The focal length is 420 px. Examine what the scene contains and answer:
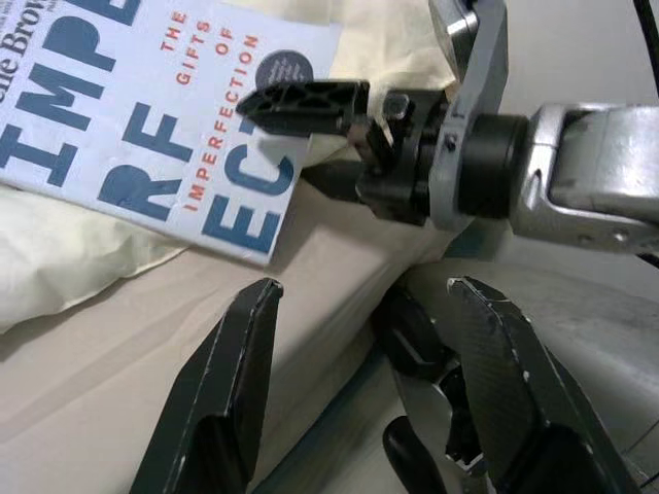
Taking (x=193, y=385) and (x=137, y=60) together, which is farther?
(x=137, y=60)

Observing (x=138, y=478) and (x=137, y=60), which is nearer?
(x=138, y=478)

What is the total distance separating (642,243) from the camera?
15.7 centimetres

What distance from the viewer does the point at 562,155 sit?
164mm

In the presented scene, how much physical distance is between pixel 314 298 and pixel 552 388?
7.52 inches

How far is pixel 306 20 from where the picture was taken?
1.051 ft

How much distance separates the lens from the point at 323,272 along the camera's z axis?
10.42 inches

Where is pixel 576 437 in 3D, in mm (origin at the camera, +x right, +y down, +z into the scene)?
(37, 29, 64)

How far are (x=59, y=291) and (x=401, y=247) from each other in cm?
21.2

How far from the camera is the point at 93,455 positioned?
0.183m

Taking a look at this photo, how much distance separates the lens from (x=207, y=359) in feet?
0.251

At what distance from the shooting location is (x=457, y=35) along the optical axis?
207 mm

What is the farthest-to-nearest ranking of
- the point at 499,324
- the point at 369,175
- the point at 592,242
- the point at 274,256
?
the point at 274,256 > the point at 369,175 > the point at 592,242 > the point at 499,324

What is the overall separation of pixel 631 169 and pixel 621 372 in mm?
123

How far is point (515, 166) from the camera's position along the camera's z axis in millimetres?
177

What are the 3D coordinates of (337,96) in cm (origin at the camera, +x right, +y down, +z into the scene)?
(0.2, -7.3, 20.1)

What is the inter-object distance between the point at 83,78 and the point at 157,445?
0.784 feet

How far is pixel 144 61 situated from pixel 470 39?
7.07 inches

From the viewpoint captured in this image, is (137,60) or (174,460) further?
(137,60)

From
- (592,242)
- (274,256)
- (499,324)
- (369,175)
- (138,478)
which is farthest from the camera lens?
(274,256)

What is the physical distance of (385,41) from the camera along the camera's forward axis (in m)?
0.346

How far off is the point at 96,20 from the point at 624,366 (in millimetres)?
341

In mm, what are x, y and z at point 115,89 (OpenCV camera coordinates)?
(-122, -91, 237)
